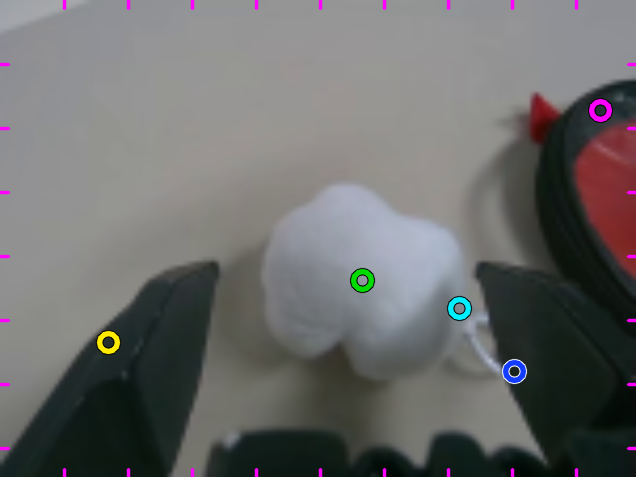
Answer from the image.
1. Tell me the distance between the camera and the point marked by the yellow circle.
6.3 centimeters
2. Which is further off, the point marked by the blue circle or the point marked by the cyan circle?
the point marked by the cyan circle
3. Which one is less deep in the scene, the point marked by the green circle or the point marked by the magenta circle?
the point marked by the green circle
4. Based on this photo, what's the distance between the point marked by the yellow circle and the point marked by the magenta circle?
21.6 centimeters
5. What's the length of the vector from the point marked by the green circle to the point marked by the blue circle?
4.0 centimeters
